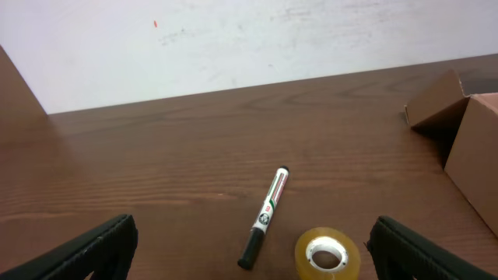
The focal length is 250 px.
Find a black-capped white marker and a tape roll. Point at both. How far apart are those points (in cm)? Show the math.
Black-capped white marker: pixel (258, 230), depth ≈ 25.8 cm
Tape roll: pixel (322, 242), depth ≈ 23.2 cm
Difference in the image plane ≈ 5.8 cm
Depth difference = 25.8 - 23.2 = 2.6 cm
Distance = sqrt(difference in the image plane^2 + depth difference^2) = sqrt(5.8^2 + 2.6^2) = 6.4 cm
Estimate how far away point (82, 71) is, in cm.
58.8
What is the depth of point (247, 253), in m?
0.241
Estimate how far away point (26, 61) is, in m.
0.575
